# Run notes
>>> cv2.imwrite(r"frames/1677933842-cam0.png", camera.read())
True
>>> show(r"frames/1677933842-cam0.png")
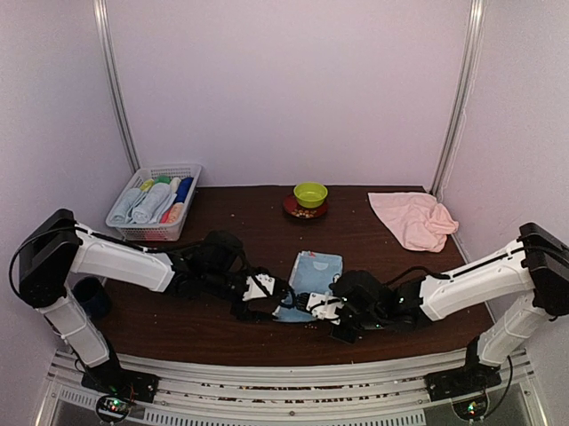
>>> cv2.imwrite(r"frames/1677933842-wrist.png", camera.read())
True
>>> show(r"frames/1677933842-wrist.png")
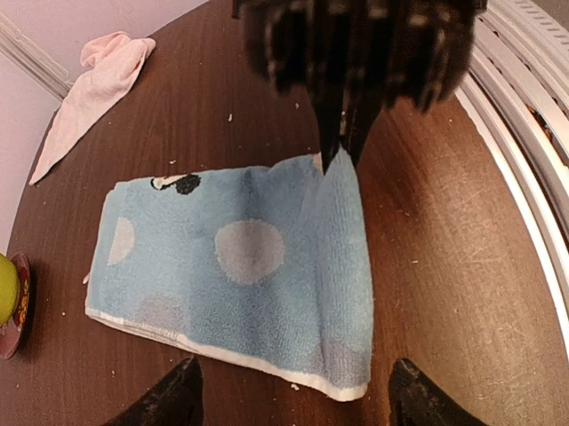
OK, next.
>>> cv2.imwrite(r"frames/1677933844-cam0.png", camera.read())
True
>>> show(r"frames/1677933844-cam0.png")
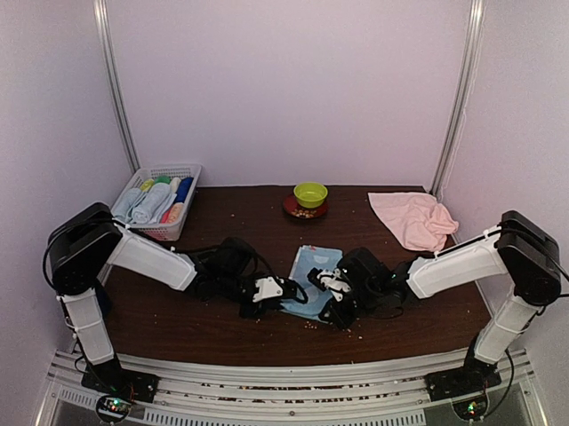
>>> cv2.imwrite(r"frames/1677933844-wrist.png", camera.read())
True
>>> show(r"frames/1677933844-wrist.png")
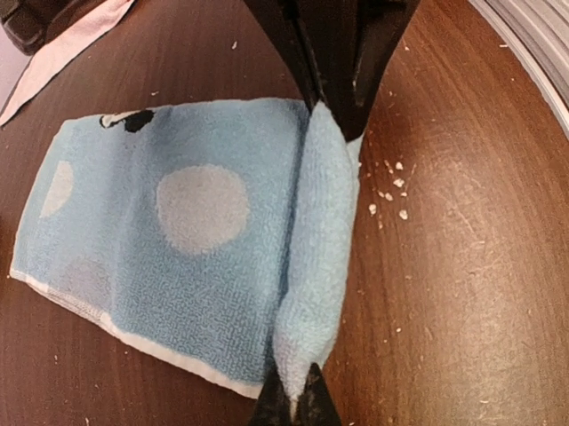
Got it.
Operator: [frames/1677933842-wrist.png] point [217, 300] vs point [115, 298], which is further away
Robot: point [115, 298]
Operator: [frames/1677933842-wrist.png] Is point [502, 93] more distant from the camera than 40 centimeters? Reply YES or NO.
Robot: NO
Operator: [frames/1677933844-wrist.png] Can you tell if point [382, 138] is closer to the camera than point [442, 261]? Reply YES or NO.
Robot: NO
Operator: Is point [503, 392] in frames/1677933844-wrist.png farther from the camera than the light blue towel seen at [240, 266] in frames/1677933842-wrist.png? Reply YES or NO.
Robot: NO
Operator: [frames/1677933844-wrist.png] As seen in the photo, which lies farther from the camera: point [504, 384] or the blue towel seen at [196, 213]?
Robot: the blue towel seen at [196, 213]
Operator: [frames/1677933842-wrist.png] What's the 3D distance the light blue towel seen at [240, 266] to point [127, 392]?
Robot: about 14.5 centimeters
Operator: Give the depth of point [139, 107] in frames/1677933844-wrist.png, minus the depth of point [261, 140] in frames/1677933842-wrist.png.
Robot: -4.0 centimeters
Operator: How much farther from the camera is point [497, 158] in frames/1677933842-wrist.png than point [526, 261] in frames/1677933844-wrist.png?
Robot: 6.1 centimeters
